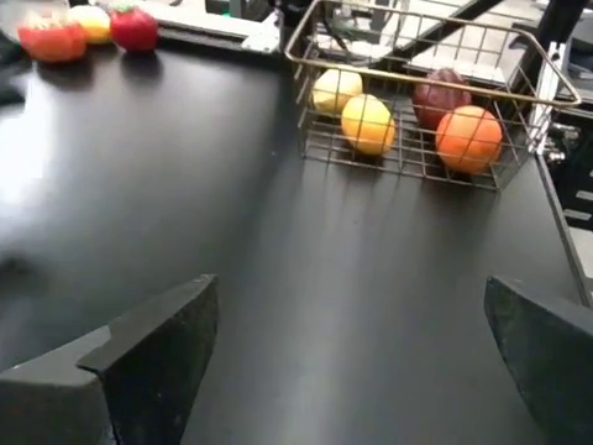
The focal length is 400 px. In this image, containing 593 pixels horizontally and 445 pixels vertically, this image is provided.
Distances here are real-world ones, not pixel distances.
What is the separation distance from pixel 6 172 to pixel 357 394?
401mm

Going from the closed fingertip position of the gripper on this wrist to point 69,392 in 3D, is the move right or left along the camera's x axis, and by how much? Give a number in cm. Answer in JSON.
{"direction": "left", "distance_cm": 4.7}

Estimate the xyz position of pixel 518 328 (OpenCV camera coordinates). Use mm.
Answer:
(51, 24, 88)

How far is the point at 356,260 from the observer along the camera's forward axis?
0.363 m

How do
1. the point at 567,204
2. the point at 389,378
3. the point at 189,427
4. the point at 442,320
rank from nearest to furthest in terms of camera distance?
the point at 189,427 < the point at 389,378 < the point at 442,320 < the point at 567,204

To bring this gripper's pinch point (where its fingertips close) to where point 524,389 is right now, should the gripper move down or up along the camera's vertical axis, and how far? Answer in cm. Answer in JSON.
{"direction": "down", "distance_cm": 1.8}

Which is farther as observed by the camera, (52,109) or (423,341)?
(52,109)

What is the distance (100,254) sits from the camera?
0.349 metres

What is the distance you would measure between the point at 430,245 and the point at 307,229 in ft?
0.398

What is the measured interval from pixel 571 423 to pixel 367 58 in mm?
645

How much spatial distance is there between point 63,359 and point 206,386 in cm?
22.7

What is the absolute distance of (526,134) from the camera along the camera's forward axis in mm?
547

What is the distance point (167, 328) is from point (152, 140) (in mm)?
439

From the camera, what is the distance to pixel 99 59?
61.8cm

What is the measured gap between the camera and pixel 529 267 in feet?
1.220

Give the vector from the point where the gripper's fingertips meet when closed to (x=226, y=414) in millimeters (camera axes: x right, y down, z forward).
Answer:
(-62, 104, 150)

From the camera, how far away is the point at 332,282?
0.343 metres

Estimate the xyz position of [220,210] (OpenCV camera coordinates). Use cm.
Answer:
(-7.3, -1.1, 39.7)

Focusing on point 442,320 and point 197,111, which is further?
point 197,111

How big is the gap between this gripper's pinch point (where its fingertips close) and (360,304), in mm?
227

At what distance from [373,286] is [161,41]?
56.9 cm

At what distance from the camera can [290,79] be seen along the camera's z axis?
0.619m

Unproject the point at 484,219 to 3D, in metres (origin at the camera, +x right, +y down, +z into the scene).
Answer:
(0.202, -0.003, 0.416)

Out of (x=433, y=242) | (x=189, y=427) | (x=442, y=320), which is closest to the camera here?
(x=189, y=427)

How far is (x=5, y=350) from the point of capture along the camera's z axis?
0.283 meters

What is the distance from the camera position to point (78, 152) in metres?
0.449

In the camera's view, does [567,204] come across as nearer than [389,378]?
No
